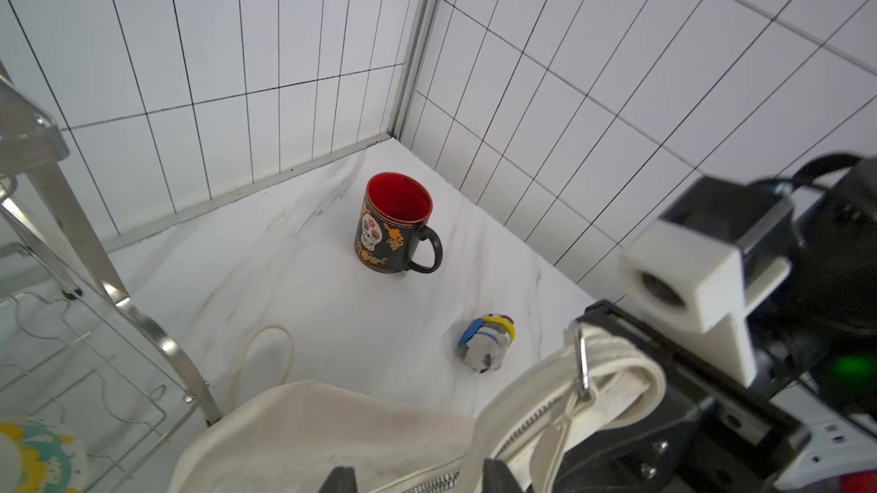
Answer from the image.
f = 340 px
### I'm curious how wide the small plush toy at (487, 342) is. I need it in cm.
6.3 cm

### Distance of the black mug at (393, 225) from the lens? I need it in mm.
466 mm

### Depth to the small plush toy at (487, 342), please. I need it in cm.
47.7 cm

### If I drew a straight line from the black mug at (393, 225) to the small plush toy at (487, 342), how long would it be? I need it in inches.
7.8 in

